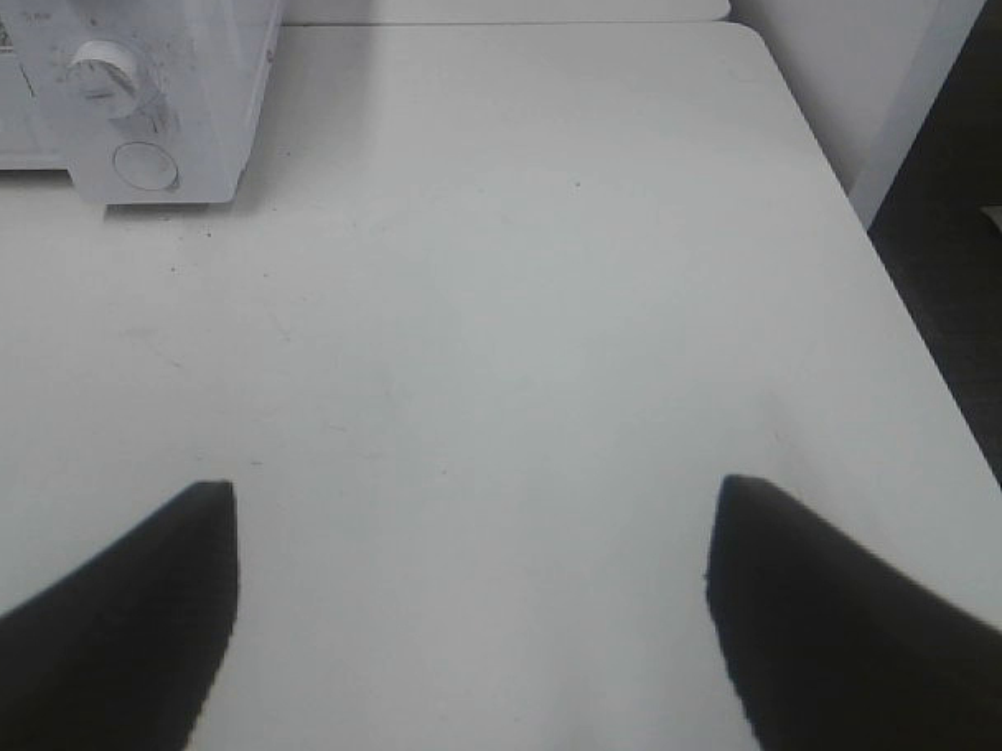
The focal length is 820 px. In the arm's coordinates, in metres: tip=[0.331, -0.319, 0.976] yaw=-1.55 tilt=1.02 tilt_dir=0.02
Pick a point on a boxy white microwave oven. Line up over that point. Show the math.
Boxy white microwave oven: at (163, 60)
Spot straight below the gripper: below the image
Offset right in the image ≈ -0.157 m
Offset up in the image ≈ 0.332 m
Image right, in the arm's axes = (cos(yaw), sin(yaw)) = (cos(-1.55), sin(-1.55)) = (0.021, -1.000)
Image up, in the arm's axes = (-sin(yaw), cos(yaw)) = (1.000, 0.021)
Move = offset right × image right + offset up × image up = -0.157 × (0.021, -1.000) + 0.332 × (1.000, 0.021) = (0.329, 0.164) m
New position = tip + move = (0.331, -0.319) + (0.329, 0.164) = (0.660, -0.155) m
Distance to move = √(0.329² + 0.164²) = 0.368 m
Lined up already (within 0.02 m)? 0.368 ≥ 0.02, so no
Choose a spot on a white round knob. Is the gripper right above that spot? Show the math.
White round knob: at (104, 73)
Spot straight below the gripper: below the image
Offset right in the image ≈ -0.182 m
Offset up in the image ≈ 0.315 m
Image right, in the arm's axes = (cos(yaw), sin(yaw)) = (cos(-1.55), sin(-1.55)) = (0.021, -1.000)
Image up, in the arm's axes = (-sin(yaw), cos(yaw)) = (1.000, 0.021)
Move = offset right × image right + offset up × image up = -0.182 × (0.021, -1.000) + 0.315 × (1.000, 0.021) = (0.311, 0.189) m
New position = tip + move = (0.331, -0.319) + (0.311, 0.189) = (0.642, -0.130) m
Distance to move = √(0.311² + 0.189²) = 0.364 m
Lined up (within 0.02 m)? 0.364 ≥ 0.02, so no
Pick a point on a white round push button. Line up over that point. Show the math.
White round push button: at (147, 162)
Spot straight below the gripper: below the image
Offset right in the image ≈ -0.184 m
Offset up in the image ≈ 0.327 m
Image right, in the arm's axes = (cos(yaw), sin(yaw)) = (cos(-1.55), sin(-1.55)) = (0.021, -1.000)
Image up, in the arm's axes = (-sin(yaw), cos(yaw)) = (1.000, 0.021)
Move = offset right × image right + offset up × image up = -0.184 × (0.021, -1.000) + 0.327 × (1.000, 0.021) = (0.323, 0.191) m
New position = tip + move = (0.331, -0.319) + (0.323, 0.191) = (0.654, -0.128) m
Distance to move = √(0.323² + 0.191²) = 0.375 m
Lined up already (within 0.02 m)? 0.375 ≥ 0.02, so no
